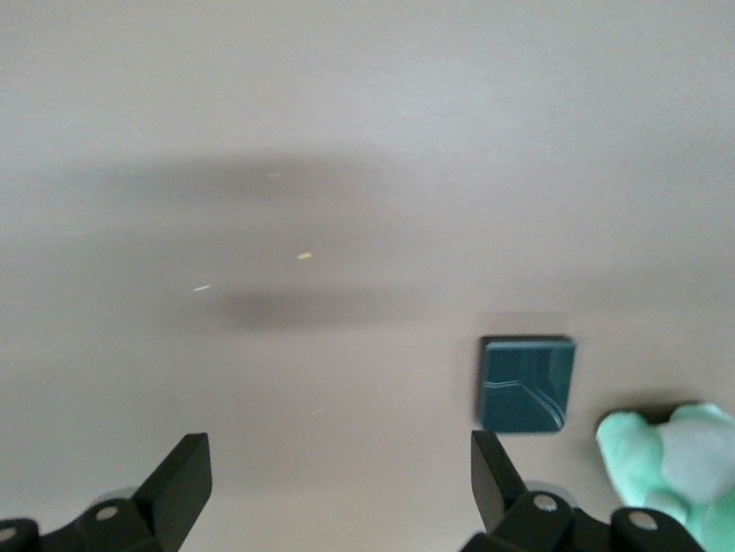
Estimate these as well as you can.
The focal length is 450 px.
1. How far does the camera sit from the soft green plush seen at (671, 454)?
I'd estimate 12.5 inches.
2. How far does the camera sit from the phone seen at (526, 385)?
I'd estimate 14.1 inches.
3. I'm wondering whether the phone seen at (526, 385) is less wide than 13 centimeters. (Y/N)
Y
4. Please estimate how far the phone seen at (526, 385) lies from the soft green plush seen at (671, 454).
Best guess: 4.2 inches.
